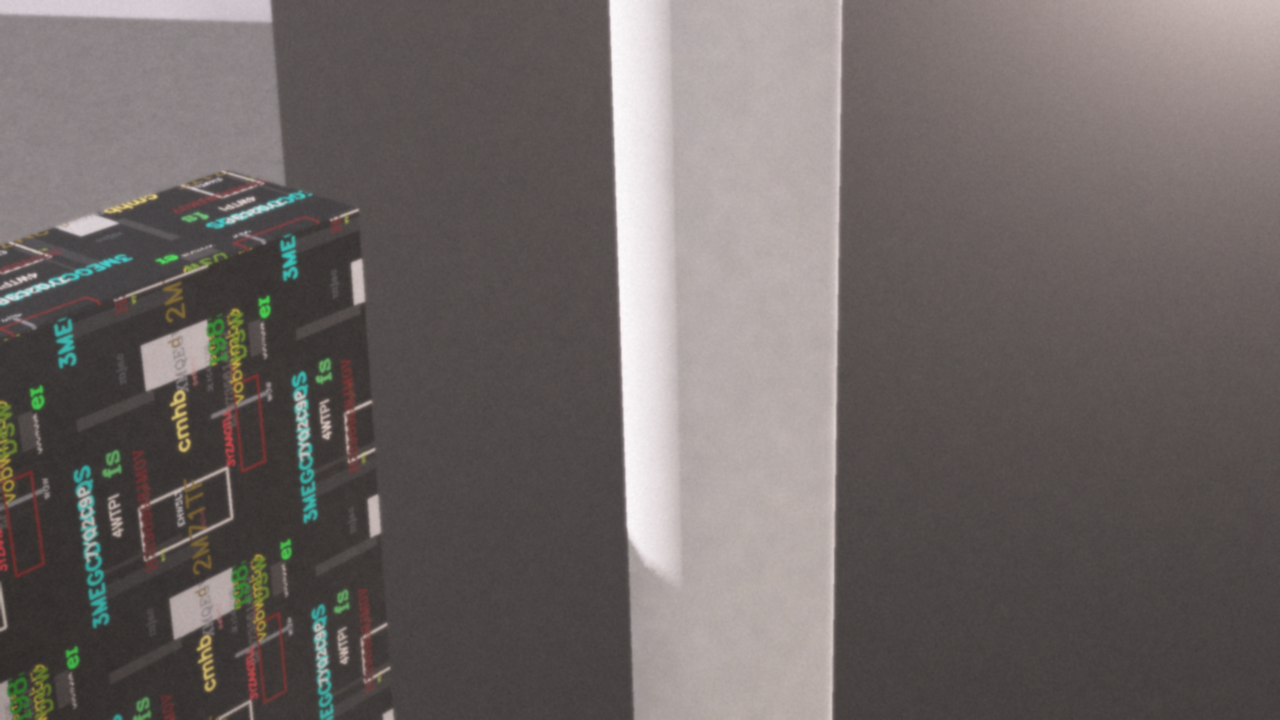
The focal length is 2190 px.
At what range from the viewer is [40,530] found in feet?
1.835

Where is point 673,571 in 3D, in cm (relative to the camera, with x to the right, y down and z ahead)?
(0.8, 4.8, 49.4)

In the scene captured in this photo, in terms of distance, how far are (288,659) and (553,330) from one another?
423 millimetres

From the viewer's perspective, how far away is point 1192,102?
95.6 cm

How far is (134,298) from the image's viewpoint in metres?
0.565

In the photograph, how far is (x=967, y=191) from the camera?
3.243ft

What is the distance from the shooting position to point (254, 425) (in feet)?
2.000

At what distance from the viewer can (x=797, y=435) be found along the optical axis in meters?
0.480

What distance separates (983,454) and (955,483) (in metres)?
0.020

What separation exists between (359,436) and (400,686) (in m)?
0.526

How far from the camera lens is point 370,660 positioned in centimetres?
67.3

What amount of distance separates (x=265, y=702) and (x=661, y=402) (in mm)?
219

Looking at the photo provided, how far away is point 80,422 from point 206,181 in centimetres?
10.8

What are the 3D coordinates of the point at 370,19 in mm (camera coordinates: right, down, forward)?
(-124, -156, 1003)

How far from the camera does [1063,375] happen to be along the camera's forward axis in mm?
1016

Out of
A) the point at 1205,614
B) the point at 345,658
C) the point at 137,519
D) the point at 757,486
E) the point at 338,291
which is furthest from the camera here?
the point at 1205,614

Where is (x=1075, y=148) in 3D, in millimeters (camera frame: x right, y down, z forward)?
(194, -94, 972)

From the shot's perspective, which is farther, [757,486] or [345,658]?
[345,658]

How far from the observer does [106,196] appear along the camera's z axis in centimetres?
411.2

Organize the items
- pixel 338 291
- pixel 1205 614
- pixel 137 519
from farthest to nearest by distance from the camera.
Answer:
pixel 1205 614, pixel 338 291, pixel 137 519

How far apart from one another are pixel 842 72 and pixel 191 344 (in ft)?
1.515

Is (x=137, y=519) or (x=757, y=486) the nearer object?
(x=757, y=486)
